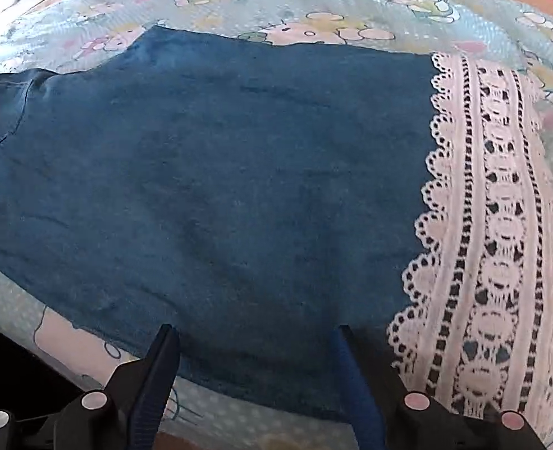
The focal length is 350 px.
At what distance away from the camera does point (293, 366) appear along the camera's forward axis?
11.4 centimetres

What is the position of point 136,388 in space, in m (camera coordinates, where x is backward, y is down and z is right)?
(-0.076, 0.042, -0.036)

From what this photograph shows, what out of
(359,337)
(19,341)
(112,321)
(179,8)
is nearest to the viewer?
(359,337)

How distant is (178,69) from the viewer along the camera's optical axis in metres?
0.229

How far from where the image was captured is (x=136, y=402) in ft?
0.233

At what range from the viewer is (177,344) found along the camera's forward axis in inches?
4.33

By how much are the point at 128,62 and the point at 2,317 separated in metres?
0.219

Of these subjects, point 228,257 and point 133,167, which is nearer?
point 228,257

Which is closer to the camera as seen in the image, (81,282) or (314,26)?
(81,282)

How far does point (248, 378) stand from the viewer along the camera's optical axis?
0.117m

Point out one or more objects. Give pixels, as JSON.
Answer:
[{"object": "white lace hem", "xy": [489, 239]}]

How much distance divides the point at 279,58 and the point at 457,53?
6.07 inches

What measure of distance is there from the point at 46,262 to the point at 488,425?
196mm

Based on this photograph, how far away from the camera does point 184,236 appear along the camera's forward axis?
5.64 inches

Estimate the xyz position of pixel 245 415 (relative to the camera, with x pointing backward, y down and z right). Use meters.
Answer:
(-0.122, 0.075, -0.012)

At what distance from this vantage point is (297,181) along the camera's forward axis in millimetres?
150

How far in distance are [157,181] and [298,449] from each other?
0.456 feet

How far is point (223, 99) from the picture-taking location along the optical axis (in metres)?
0.194
